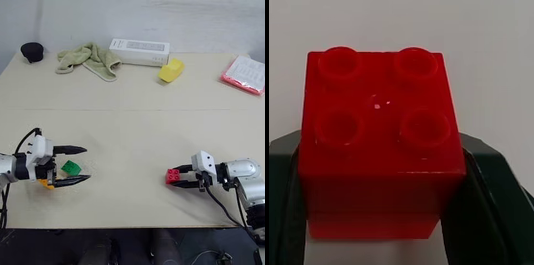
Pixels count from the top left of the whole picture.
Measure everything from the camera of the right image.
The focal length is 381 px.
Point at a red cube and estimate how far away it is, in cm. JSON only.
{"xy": [379, 140], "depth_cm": 7.3}
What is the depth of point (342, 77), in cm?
7.9
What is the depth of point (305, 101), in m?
0.079
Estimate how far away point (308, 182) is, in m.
0.072
